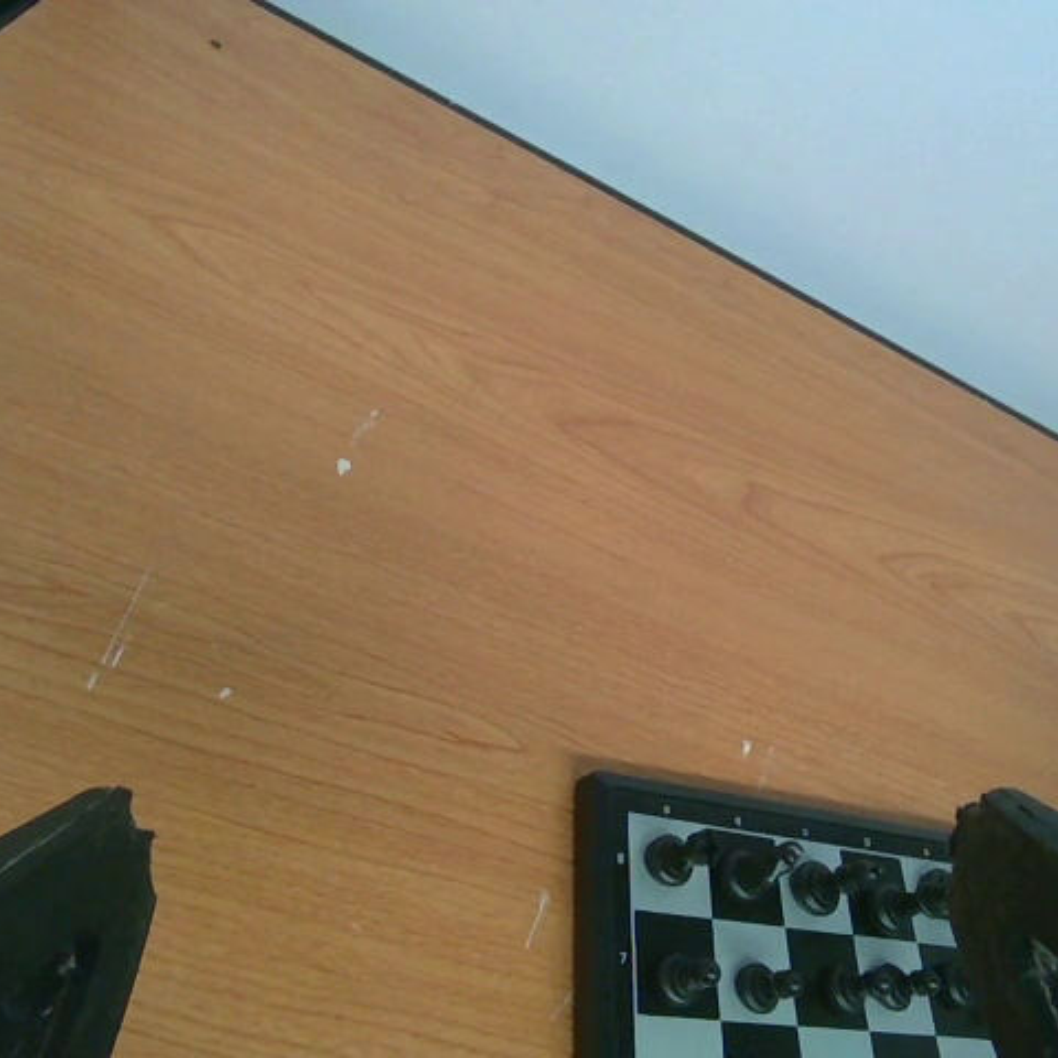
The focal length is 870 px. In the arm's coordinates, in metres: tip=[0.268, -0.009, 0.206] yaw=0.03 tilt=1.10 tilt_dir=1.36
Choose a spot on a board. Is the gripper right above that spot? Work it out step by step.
Board: pixel (638, 920)
Spot straight below the gripper: (254, 1017)
Error right in the picture: about 0.118 m
Error up in the picture: about 0.033 m
Picture right, in the arm's axes = (cos(yaw), sin(yaw)) = (cos(0.03), sin(0.03)) = (1.000, 0.030)
Picture up, in the arm's axes = (-sin(yaw), cos(yaw)) = (-0.030, 1.000)
Move = error right * picture right + error up * picture up = 0.118 * (1.000, 0.030) + 0.033 * (-0.030, 1.000) = (0.117, 0.037) m
Goal = tip + move = (0.268, -0.009) + (0.117, 0.037) = (0.385, 0.028) m
Length of the move = sqrt(0.117^2 + 0.037^2) = 0.123 m
Lined up (within 0.02 m)? 0.123 >= 0.02, so no
